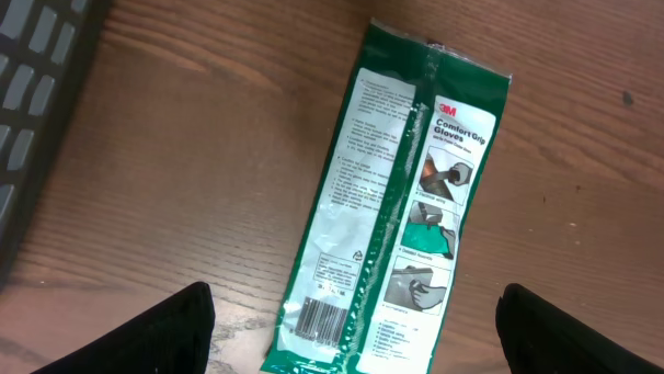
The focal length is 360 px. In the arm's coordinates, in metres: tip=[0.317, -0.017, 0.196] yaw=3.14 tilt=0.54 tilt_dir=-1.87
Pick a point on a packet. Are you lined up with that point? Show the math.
Packet: pixel (362, 317)
Spot straight below the gripper: (311, 232)
Offset right in the picture ~ 0.041 m
Offset up in the picture ~ -0.068 m
Picture right, in the arm's axes = (cos(yaw), sin(yaw)) = (cos(3.14), sin(3.14)) = (-1.000, 0.002)
Picture up, in the arm's axes = (-sin(yaw), cos(yaw)) = (-0.002, -1.000)
Move = offset right * picture right + offset up * picture up = 0.041 * (-1.000, 0.002) + (-0.068) * (-0.002, -1.000) = (-0.041, 0.068) m
Target = tip + move = (0.317, -0.017) + (-0.041, 0.068) = (0.276, 0.051) m
Length of the move = sqrt((-0.041)**2 + 0.068**2) = 0.079 m
Lined up (within 0.02 m)? 0.079 >= 0.02, so no
